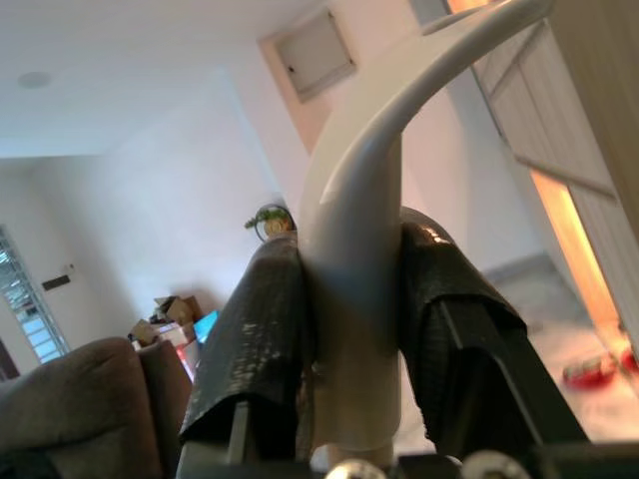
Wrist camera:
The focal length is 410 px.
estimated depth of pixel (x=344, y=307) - 0.078 m
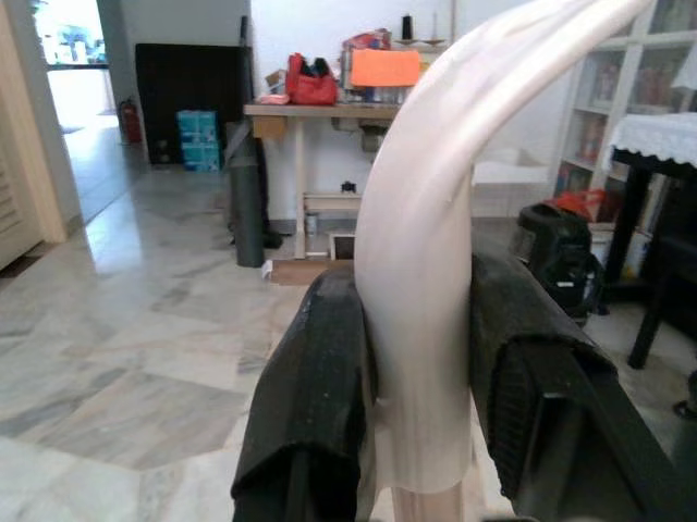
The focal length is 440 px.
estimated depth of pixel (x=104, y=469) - 0.928 m
